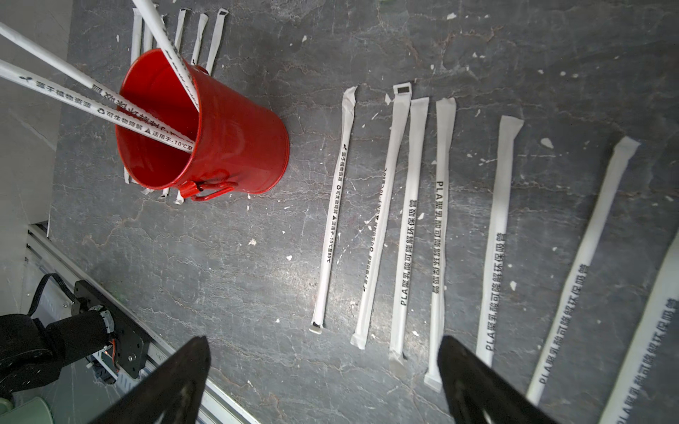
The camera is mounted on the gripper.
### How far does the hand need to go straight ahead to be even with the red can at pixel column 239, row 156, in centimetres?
About 13.2 centimetres along the axis.

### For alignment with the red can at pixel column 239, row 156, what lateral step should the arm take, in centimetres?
Probably 7.5 centimetres to the left.

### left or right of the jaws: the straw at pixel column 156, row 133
My answer: left.

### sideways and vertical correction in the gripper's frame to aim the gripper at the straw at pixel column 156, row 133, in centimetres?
Shift 13.2 centimetres to the left and 5.7 centimetres up.

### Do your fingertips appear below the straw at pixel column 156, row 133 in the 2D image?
Yes.

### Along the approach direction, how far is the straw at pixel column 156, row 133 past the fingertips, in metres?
About 0.124 metres, forward only.

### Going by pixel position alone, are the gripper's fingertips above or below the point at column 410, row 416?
The gripper's fingertips appear above the point at column 410, row 416 in the photo.

